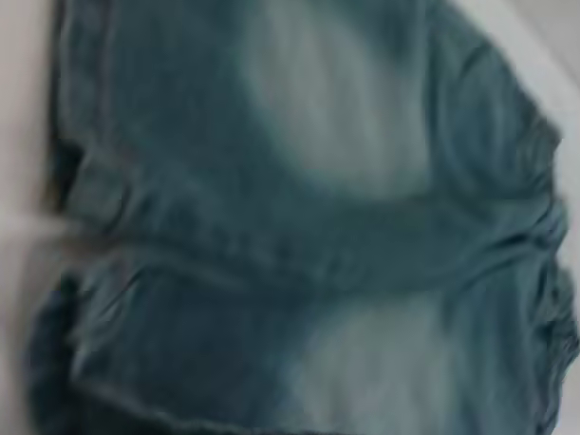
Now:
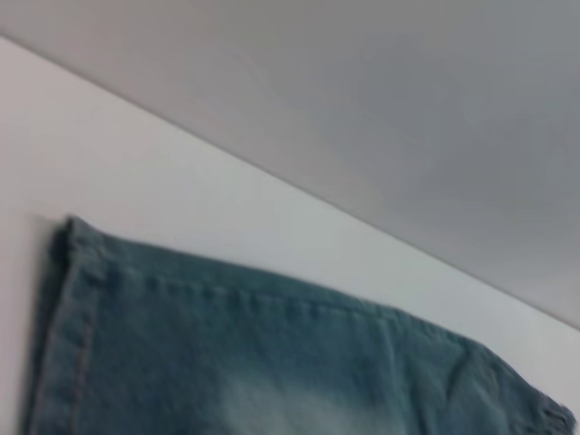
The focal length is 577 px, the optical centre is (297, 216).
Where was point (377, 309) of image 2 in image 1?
out of view
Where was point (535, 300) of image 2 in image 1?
[553, 30]
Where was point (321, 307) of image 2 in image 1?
out of view
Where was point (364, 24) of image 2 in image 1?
out of view
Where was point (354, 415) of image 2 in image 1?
[378, 55]
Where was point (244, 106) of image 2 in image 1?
out of view
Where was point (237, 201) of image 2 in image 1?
out of view
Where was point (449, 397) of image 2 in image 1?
[461, 78]
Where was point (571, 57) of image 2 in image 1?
out of view
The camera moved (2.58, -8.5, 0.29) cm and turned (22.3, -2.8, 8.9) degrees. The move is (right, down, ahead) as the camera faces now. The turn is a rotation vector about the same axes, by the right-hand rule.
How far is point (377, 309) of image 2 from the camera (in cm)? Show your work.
Match in image 1: out of view, so can't triangulate
Depth ≈ 41.9 cm
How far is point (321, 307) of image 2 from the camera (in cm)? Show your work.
Match in image 1: out of view, so can't triangulate
Depth ≈ 37.5 cm
